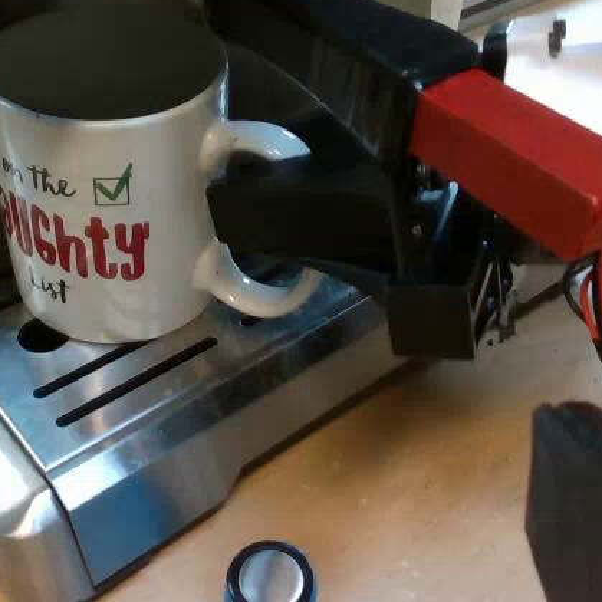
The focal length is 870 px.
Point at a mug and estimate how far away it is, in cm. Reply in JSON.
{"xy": [111, 134], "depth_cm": 25.3}
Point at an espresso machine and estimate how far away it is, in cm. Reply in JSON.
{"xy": [101, 450], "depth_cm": 28.4}
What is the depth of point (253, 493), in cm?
33.9
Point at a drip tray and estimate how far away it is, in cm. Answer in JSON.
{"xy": [142, 430], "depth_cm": 29.1}
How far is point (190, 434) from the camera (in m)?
0.294
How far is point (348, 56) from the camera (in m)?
0.196
